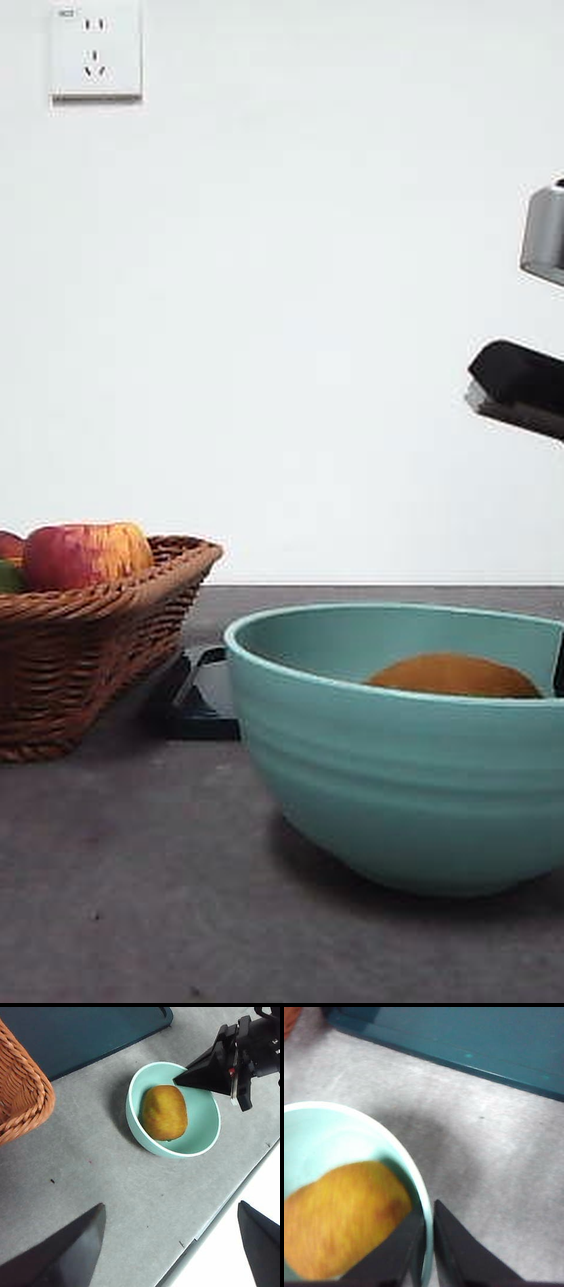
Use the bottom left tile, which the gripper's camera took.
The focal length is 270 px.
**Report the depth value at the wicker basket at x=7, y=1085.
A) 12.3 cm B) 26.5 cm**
B) 26.5 cm

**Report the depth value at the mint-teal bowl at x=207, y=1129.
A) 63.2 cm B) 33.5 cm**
B) 33.5 cm

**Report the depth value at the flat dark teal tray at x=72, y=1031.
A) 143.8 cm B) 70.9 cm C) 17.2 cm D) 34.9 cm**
D) 34.9 cm

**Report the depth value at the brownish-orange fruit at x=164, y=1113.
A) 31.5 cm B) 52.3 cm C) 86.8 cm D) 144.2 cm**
A) 31.5 cm

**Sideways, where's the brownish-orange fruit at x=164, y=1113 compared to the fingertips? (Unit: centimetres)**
left 1.0 cm

